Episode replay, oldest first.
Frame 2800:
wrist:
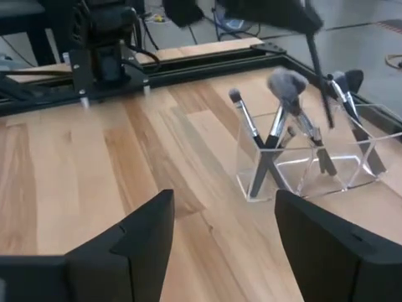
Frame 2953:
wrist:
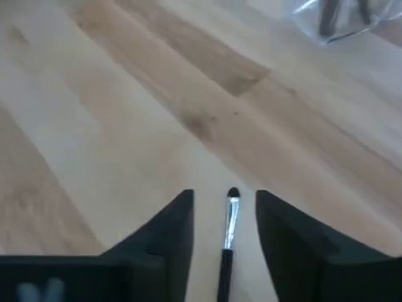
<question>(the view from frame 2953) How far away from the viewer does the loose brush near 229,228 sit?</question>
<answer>Around 15.7 centimetres</answer>
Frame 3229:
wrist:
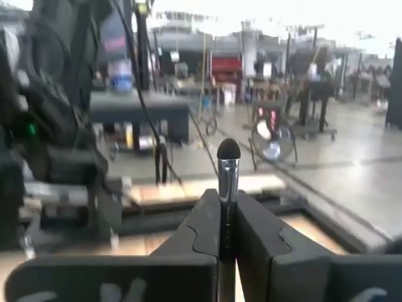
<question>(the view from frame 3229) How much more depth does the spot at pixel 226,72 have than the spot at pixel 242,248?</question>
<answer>Around 436.9 centimetres</answer>
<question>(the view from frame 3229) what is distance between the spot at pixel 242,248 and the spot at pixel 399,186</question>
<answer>Around 326.2 centimetres</answer>
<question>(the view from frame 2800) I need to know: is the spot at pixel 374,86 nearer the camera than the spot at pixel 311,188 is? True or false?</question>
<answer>False</answer>
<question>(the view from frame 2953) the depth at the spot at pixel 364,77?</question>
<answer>Around 20.5 centimetres</answer>
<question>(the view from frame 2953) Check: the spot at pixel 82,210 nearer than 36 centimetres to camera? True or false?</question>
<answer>True</answer>
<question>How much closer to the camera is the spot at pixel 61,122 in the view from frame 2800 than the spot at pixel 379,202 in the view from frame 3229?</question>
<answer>195.5 centimetres</answer>
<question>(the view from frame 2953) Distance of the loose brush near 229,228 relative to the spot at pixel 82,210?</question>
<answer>Around 9.0 centimetres</answer>
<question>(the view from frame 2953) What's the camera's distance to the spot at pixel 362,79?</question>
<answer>Around 20.4 centimetres</answer>
